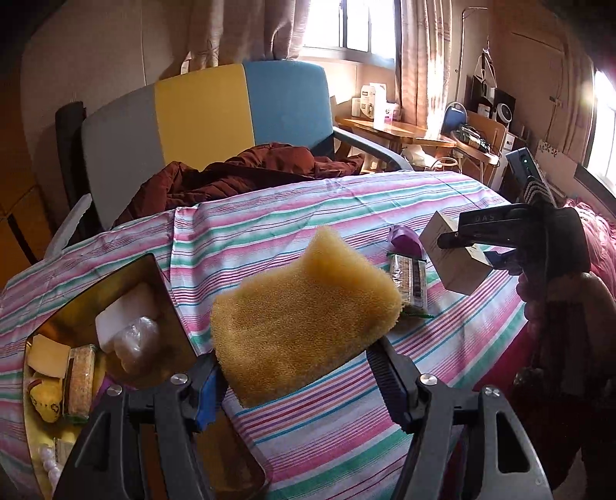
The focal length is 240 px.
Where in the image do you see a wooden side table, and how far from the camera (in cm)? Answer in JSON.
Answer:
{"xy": [397, 131], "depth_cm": 94.0}

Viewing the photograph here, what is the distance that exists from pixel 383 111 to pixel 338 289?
1.373 meters

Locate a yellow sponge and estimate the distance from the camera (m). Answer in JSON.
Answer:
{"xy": [304, 319], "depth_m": 0.090}

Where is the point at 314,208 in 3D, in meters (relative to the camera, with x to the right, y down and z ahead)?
(0.021, -0.107, 0.413)

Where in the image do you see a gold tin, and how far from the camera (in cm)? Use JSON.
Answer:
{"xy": [142, 272], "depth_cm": 25.0}

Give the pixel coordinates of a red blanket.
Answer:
(601, 246)

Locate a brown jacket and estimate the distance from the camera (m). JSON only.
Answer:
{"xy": [246, 173], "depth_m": 0.534}

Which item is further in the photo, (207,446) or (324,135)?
(324,135)

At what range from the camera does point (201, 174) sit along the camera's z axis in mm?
533

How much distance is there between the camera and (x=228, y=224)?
0.377m

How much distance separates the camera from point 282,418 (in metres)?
0.170

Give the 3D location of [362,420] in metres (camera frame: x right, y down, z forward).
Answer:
(0.051, 0.129, 0.167)

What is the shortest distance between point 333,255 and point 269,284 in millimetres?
30

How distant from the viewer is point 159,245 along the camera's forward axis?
13.45 inches

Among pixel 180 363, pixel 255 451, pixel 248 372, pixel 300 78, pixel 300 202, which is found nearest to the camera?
pixel 248 372

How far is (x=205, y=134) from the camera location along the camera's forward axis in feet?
2.484

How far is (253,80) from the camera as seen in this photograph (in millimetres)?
717

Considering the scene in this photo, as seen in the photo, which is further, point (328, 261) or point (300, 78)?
point (300, 78)

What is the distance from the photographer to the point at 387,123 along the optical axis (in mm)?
1126

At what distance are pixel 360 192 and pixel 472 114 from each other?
2.078 metres

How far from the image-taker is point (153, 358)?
7.74 inches

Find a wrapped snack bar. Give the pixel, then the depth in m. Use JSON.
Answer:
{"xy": [410, 283], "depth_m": 0.260}

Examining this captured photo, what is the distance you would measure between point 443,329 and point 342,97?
1.421 metres
